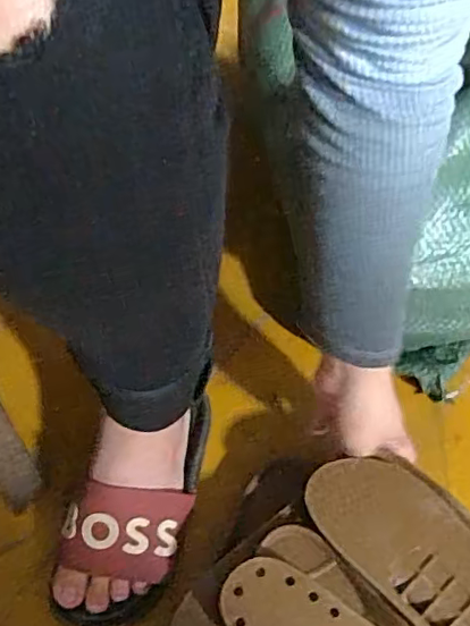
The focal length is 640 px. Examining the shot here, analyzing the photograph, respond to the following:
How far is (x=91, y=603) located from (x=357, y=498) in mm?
231

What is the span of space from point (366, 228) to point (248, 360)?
277 mm

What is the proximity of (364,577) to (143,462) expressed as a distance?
194mm

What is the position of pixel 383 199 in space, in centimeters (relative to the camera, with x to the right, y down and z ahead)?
(8.6, -6.4, 38.8)

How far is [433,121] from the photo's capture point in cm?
36.4

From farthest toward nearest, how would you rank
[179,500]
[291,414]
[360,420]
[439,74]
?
[291,414]
[179,500]
[360,420]
[439,74]

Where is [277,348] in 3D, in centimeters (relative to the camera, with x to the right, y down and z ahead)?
(4.3, 3.9, 65.2)

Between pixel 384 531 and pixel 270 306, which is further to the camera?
pixel 270 306

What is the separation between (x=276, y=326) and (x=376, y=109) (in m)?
0.332

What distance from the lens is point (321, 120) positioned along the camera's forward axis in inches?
14.79

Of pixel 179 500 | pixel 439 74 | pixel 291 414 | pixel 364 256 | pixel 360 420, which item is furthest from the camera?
pixel 291 414

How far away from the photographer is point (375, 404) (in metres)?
0.472

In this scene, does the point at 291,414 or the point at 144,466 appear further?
the point at 291,414

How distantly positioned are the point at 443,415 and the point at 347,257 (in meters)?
0.294

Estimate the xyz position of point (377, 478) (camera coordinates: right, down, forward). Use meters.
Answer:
(0.116, 0.135, 0.511)

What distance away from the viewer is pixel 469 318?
21.81 inches

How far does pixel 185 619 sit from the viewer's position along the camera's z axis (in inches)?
18.01

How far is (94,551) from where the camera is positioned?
0.492m

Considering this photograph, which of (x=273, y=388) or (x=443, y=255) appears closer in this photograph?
(x=443, y=255)

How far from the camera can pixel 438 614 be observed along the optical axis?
46.0cm

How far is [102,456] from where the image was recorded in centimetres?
49.8

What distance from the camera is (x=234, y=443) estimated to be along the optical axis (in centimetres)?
60.7

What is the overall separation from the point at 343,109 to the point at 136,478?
0.311 meters
